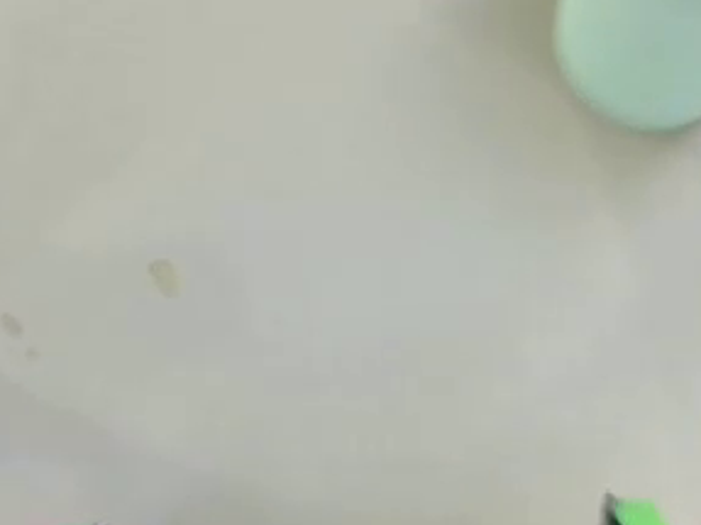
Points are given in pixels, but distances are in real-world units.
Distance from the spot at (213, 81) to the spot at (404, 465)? roughly 14.4 cm
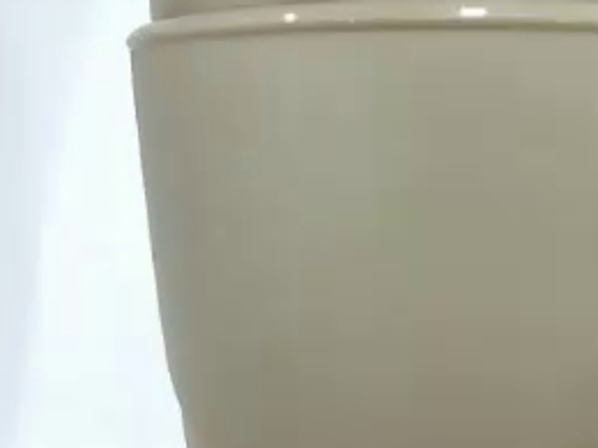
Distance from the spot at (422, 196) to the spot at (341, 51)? roughly 1.3 cm
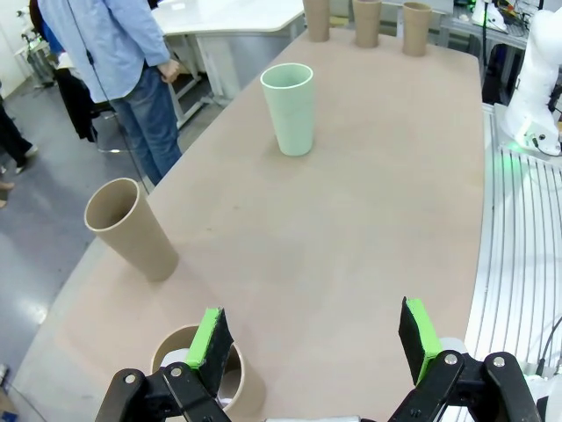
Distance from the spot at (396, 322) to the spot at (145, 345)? roughly 35.7 cm
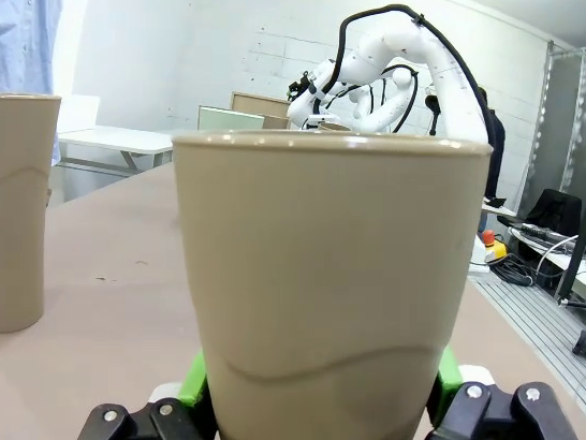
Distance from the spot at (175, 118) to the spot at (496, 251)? roughly 312.4 cm
